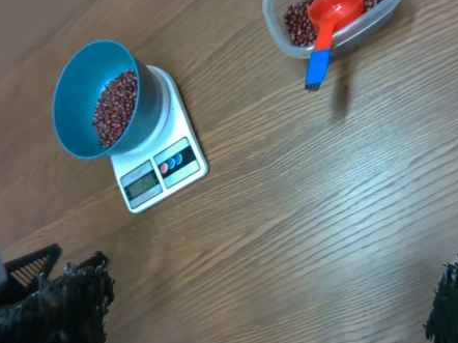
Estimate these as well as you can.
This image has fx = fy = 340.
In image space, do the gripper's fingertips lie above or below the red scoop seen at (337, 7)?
below
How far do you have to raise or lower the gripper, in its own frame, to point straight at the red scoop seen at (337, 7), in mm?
73 millimeters up
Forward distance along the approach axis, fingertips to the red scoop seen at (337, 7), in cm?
36.1 centimeters
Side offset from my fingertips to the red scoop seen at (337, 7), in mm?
69 millimeters right
